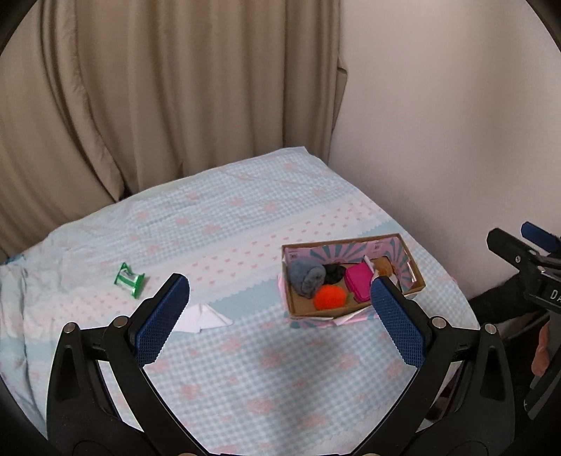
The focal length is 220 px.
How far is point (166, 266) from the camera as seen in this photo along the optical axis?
58.7 cm

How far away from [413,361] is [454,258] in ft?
2.61

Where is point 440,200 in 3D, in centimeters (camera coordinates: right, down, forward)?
(56.4, -5.9, 60.2)

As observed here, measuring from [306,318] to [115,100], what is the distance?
3.366 ft

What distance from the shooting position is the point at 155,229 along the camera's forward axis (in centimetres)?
69.6

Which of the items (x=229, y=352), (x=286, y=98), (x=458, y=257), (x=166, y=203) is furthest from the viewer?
(x=286, y=98)

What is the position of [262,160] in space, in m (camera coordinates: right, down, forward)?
(-0.079, -0.255, 0.956)

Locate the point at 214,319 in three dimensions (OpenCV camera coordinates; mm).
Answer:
(-162, 255, 475)

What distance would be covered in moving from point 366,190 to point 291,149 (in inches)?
16.70

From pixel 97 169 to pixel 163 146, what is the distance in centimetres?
32.9

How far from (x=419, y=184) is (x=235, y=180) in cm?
72.3

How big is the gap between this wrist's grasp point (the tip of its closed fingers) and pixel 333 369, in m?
0.40

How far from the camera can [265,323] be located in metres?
0.47

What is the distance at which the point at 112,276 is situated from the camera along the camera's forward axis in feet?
1.77

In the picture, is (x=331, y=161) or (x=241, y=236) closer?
(x=241, y=236)

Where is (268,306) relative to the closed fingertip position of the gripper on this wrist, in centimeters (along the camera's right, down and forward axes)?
(-2.9, 19.0, 37.9)

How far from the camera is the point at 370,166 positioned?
0.89 metres

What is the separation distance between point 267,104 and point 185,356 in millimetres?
995

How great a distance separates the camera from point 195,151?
35.38 inches

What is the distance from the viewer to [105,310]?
1.468ft

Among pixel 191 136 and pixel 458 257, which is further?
pixel 191 136

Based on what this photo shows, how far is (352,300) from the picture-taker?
0.48 metres

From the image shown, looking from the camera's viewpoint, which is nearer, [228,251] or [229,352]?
[229,352]

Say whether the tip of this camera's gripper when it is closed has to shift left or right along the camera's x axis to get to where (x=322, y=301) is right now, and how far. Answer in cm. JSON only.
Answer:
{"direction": "right", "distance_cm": 9.6}

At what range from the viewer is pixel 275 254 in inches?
24.94

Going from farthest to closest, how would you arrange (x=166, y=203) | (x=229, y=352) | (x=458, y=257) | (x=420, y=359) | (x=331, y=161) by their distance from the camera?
(x=331, y=161)
(x=166, y=203)
(x=458, y=257)
(x=229, y=352)
(x=420, y=359)

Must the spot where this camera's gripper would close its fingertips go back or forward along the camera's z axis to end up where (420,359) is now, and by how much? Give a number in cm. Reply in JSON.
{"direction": "back", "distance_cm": 7.8}
